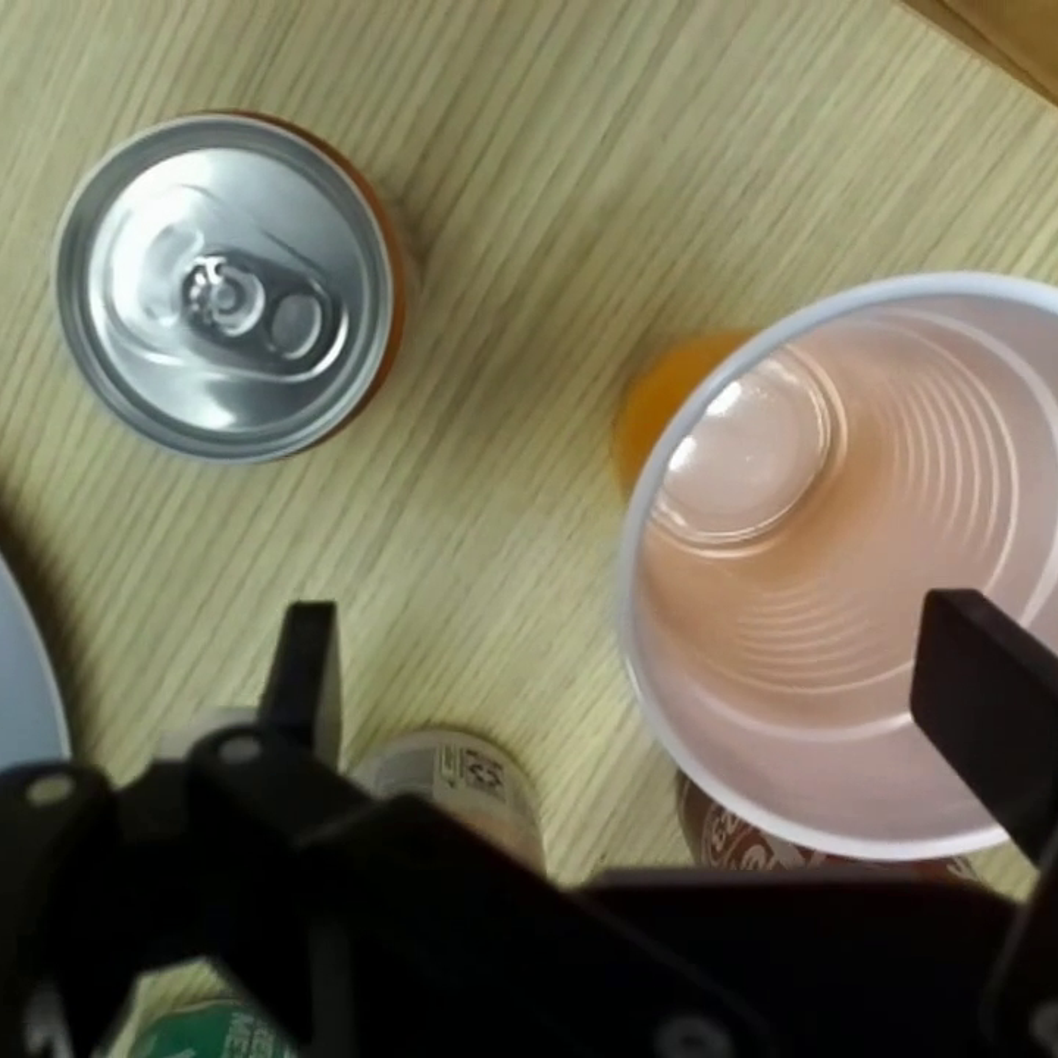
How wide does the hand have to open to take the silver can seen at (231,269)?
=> roughly 5cm
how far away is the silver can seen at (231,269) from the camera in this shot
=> It's about 17cm away.
